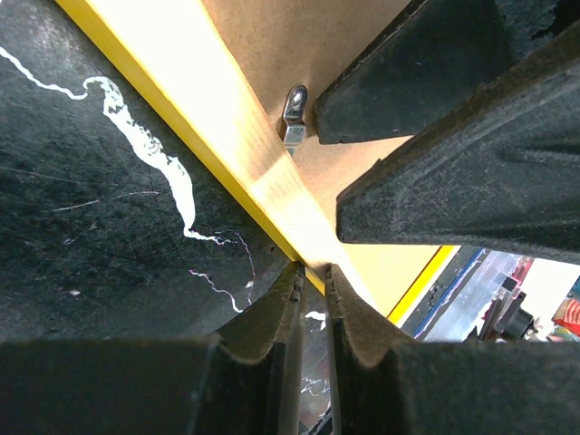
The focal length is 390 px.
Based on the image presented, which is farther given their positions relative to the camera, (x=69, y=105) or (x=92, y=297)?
(x=92, y=297)

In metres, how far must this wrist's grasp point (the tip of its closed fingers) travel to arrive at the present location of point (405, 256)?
0.111

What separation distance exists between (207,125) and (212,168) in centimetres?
2.4

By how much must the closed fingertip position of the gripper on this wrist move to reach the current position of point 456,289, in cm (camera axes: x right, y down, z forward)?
(19.4, 6.8, 31.1)

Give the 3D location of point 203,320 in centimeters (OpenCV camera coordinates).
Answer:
(-3.1, 3.7, 14.2)

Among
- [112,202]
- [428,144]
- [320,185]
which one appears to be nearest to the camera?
[428,144]

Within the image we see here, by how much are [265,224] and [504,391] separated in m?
0.094

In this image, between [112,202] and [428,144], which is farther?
[112,202]

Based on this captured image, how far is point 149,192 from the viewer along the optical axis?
3.93 inches

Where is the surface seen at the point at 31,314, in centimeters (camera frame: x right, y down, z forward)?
(-6.0, 2.2, 9.4)

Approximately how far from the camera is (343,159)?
0.139 meters

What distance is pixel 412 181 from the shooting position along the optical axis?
7.0cm

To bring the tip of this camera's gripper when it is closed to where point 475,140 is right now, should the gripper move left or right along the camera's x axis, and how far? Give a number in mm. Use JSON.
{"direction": "right", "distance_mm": 23}

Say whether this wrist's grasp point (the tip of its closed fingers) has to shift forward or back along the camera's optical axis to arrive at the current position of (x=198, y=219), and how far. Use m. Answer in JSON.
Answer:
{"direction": "back", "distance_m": 0.033}

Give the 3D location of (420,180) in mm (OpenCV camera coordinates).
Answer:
(24, -7, 70)

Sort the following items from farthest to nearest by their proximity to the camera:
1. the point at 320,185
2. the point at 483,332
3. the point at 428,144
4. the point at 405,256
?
1. the point at 483,332
2. the point at 405,256
3. the point at 320,185
4. the point at 428,144

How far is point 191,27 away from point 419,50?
57 millimetres

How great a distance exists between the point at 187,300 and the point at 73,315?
0.035 meters

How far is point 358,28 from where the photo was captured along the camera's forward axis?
0.364 feet

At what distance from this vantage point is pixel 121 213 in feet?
0.320

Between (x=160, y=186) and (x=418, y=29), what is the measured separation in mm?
74

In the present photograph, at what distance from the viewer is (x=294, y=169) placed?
103 mm

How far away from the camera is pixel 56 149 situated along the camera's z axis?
8.0cm

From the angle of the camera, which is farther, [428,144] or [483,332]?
[483,332]

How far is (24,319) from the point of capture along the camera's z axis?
0.308 ft

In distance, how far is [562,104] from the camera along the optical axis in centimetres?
6.0

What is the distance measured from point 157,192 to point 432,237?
6.7 centimetres
